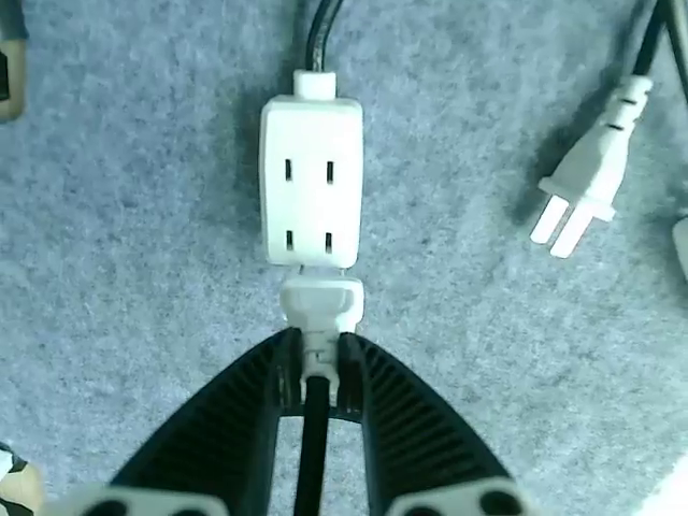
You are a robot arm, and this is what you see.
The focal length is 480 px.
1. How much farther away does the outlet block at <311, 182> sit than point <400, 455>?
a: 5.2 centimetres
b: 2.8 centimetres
a: 5.2 centimetres
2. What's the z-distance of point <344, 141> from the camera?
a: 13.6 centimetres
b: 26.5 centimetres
a: 13.6 centimetres
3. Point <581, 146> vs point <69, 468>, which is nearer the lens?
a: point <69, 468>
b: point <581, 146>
b: point <581, 146>
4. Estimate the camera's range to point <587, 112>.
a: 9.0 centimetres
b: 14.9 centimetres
b: 14.9 centimetres
